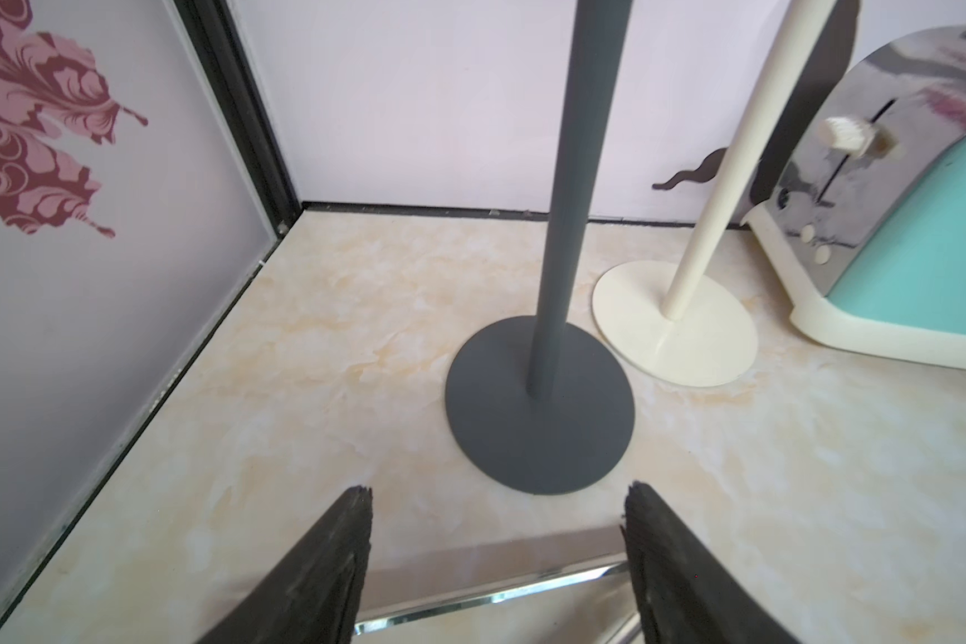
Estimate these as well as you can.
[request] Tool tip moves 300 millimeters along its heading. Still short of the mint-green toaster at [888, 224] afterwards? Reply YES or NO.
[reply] NO
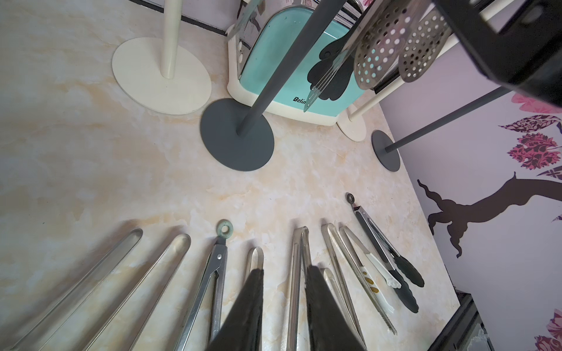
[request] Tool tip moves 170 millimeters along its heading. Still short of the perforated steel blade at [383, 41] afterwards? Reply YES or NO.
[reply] NO
